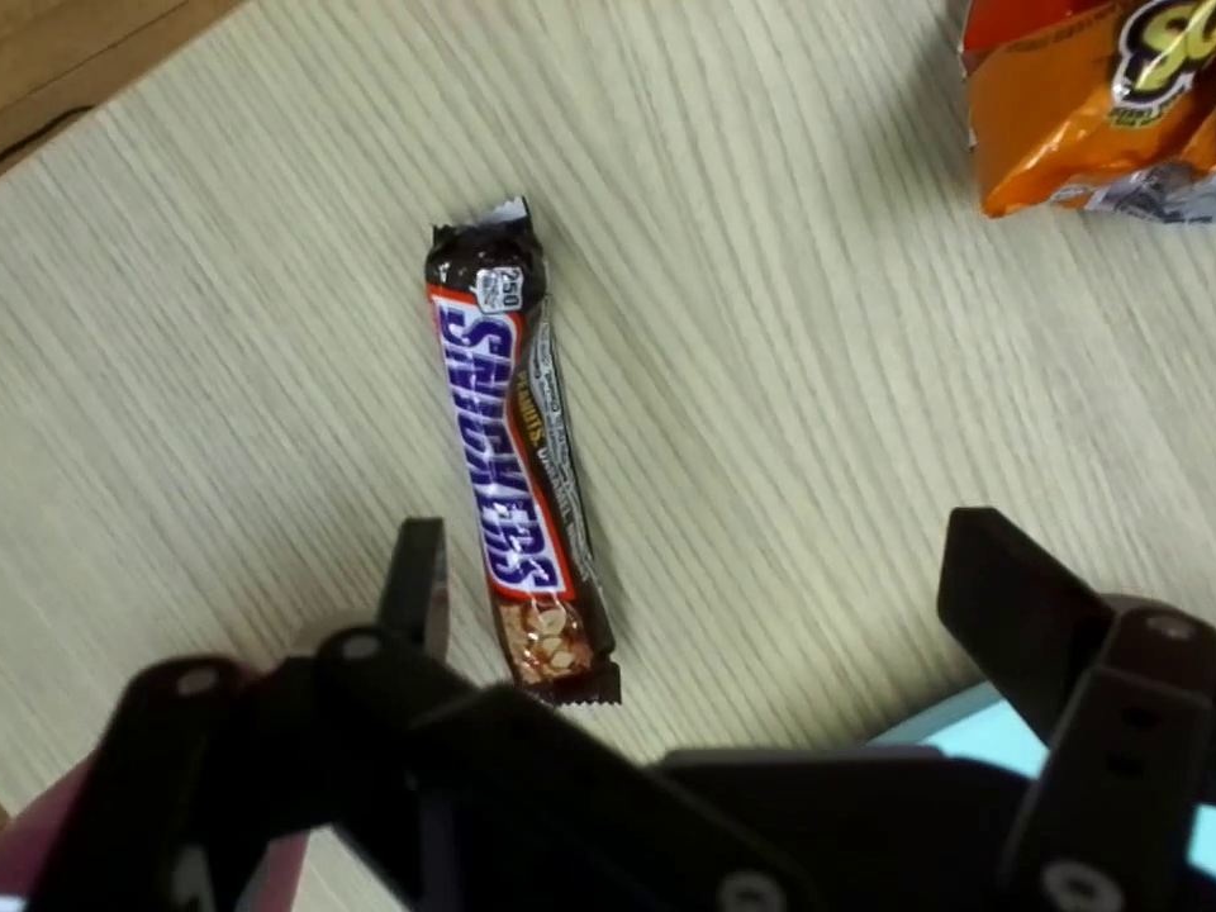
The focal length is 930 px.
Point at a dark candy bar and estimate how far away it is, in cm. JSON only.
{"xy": [481, 270], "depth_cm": 22.4}
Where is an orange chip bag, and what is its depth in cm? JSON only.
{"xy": [1146, 99], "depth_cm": 17.4}
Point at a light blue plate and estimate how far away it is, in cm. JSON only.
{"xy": [972, 726], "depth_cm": 26.6}
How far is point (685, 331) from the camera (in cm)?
25.2
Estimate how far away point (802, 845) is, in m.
0.09
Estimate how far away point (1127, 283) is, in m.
0.24
